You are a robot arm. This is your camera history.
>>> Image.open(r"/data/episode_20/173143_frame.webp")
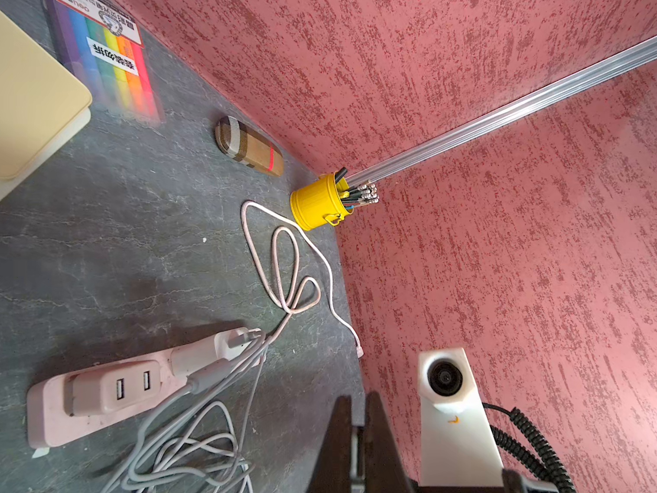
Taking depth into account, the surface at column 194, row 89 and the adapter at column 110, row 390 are 0.436 m apart.
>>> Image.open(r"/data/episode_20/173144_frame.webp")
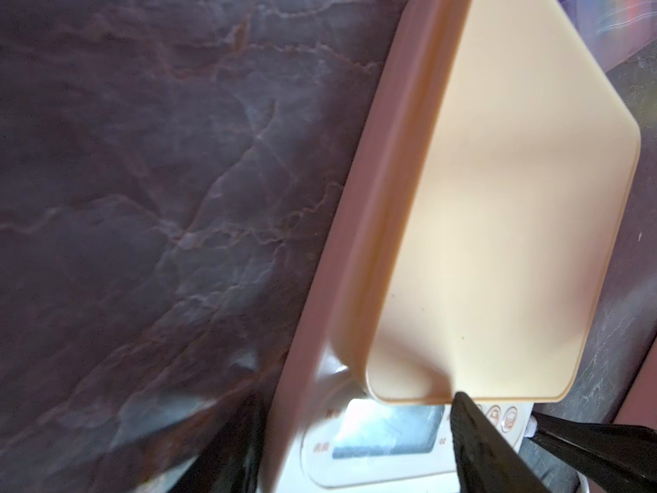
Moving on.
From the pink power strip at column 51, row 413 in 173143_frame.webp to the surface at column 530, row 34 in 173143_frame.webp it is 0.864 m.
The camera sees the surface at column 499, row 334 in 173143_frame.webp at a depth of 0.670 m.
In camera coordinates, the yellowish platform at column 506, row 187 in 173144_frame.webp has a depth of 0.091 m.
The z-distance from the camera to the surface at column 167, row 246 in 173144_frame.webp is 0.084 m.
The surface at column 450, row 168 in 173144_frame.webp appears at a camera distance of 0.081 m.
